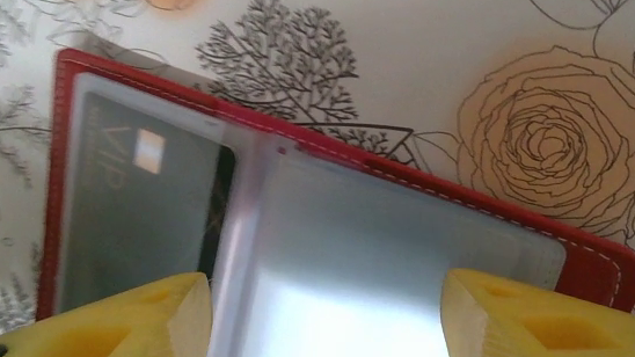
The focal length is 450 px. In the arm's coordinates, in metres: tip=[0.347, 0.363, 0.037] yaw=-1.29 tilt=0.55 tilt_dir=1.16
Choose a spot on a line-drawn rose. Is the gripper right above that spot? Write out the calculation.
Line-drawn rose: pixel (570, 137)
Going straight down, the gripper lands at: (355, 261)
Error right in the image: about 0.044 m
Error up in the image: about 0.031 m
Image right, in the arm's axes = (cos(yaw), sin(yaw)) = (cos(-1.29), sin(-1.29)) = (0.277, -0.961)
Image up, in the arm's axes = (-sin(yaw), cos(yaw)) = (0.961, 0.277)
Move = error right * image right + error up * image up = 0.044 * (0.277, -0.961) + 0.031 * (0.961, 0.277) = (0.042, -0.034) m
Goal = tip + move = (0.347, 0.363) + (0.042, -0.034) = (0.389, 0.329) m
Length of the move = sqrt(0.042^2 + (-0.034)^2) = 0.054 m
Lined up (within 0.02 m)? 0.054 >= 0.02, so no
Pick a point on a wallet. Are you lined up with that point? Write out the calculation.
Wallet: pixel (326, 243)
Going straight down, the gripper lands at: (355, 261)
Error right in the image: about -0.007 m
Error up in the image: about 0.003 m
Image right, in the arm's axes = (cos(yaw), sin(yaw)) = (cos(-1.29), sin(-1.29)) = (0.277, -0.961)
Image up, in the arm's axes = (-sin(yaw), cos(yaw)) = (0.961, 0.277)
Move = error right * image right + error up * image up = -0.007 * (0.277, -0.961) + 0.003 * (0.961, 0.277) = (0.001, 0.008) m
Goal = tip + move = (0.347, 0.363) + (0.001, 0.008) = (0.348, 0.371) m
Length of the move = sqrt(0.001^2 + 0.008^2) = 0.008 m
Lined up (within 0.02 m)? 0.008 < 0.02, so yes
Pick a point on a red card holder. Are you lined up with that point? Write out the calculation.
Red card holder: pixel (601, 272)
Going straight down, the gripper lands at: (355, 261)
Error right in the image: about 0.051 m
Error up in the image: about 0.004 m
Image right, in the arm's axes = (cos(yaw), sin(yaw)) = (cos(-1.29), sin(-1.29)) = (0.277, -0.961)
Image up, in the arm's axes = (-sin(yaw), cos(yaw)) = (0.961, 0.277)
Move = error right * image right + error up * image up = 0.051 * (0.277, -0.961) + 0.004 * (0.961, 0.277) = (0.018, -0.048) m
Goal = tip + move = (0.347, 0.363) + (0.018, -0.048) = (0.365, 0.315) m
Length of the move = sqrt(0.018^2 + (-0.048)^2) = 0.051 m
Lined up (within 0.02 m)? 0.051 >= 0.02, so no
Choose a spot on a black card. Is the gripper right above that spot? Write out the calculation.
Black card: pixel (151, 180)
Going straight down, the gripper lands at: (355, 261)
Error right in the image: about -0.059 m
Error up in the image: about 0.015 m
Image right, in the arm's axes = (cos(yaw), sin(yaw)) = (cos(-1.29), sin(-1.29)) = (0.277, -0.961)
Image up, in the arm's axes = (-sin(yaw), cos(yaw)) = (0.961, 0.277)
Move = error right * image right + error up * image up = -0.059 * (0.277, -0.961) + 0.015 * (0.961, 0.277) = (-0.002, 0.061) m
Goal = tip + move = (0.347, 0.363) + (-0.002, 0.061) = (0.345, 0.424) m
Length of the move = sqrt((-0.002)^2 + 0.061^2) = 0.061 m
Lined up (within 0.02 m)? 0.061 >= 0.02, so no
